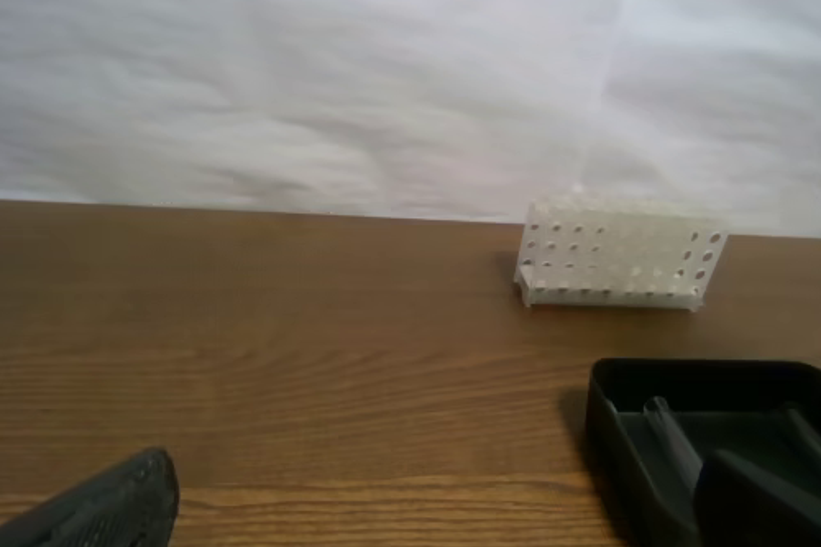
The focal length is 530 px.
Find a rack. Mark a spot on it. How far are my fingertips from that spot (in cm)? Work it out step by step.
Where the fingertips would meet: pixel (434, 482), depth: about 9.7 cm
Rack: pixel (621, 257), depth: about 48.7 cm
Forward = object depth - fingertip depth = 48.7 - 9.7 = 39.0 cm
Right of the fingertips: about 17.2 cm
Down from the fingertips: about -6.2 cm
Straight-line distance = sqrt(forward^2 + right^2 + down^2) = sqrt(39.0^2 + 17.2^2 + (-6.2)^2) = 43.1 cm
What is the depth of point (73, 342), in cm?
38.7
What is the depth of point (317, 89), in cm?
56.0
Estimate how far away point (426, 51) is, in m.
0.55
